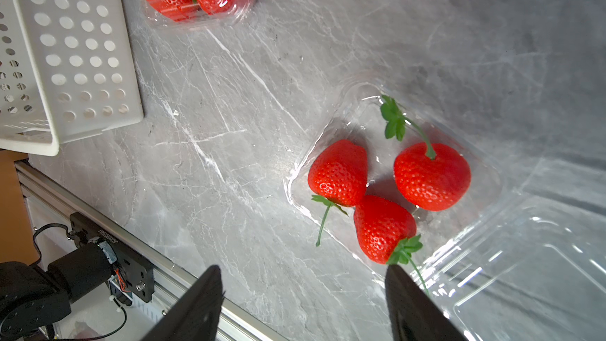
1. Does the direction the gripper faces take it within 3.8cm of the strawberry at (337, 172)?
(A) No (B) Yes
(B) Yes
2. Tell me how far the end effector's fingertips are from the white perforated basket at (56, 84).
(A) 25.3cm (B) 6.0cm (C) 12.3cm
(A) 25.3cm
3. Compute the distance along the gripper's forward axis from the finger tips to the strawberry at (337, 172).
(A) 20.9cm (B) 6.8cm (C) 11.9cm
(B) 6.8cm
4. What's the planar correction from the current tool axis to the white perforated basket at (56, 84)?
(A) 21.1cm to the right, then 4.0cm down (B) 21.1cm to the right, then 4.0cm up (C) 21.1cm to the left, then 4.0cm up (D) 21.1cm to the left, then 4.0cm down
(C) 21.1cm to the left, then 4.0cm up
